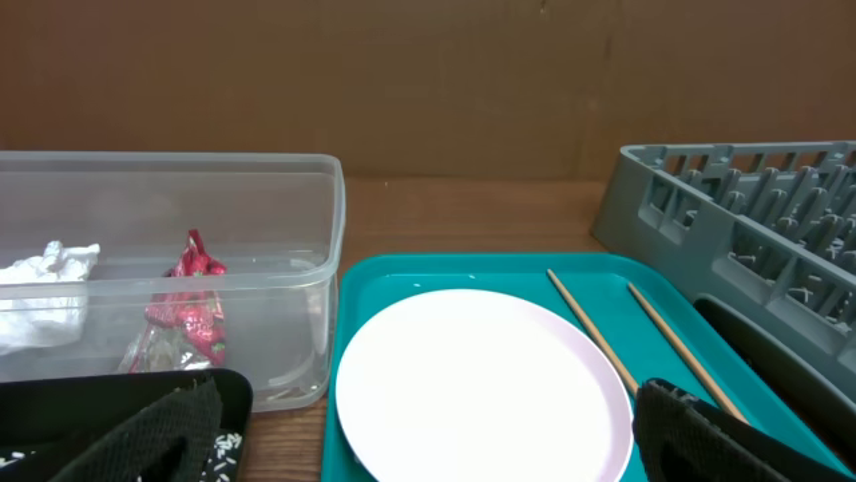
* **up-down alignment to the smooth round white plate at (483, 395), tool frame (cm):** 15 down
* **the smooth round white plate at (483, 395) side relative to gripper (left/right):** right
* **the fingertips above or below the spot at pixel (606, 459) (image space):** above
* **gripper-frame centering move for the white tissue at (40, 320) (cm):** 20 to the left / 6 down
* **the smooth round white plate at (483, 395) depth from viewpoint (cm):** 29
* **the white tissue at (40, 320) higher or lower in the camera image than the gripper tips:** higher
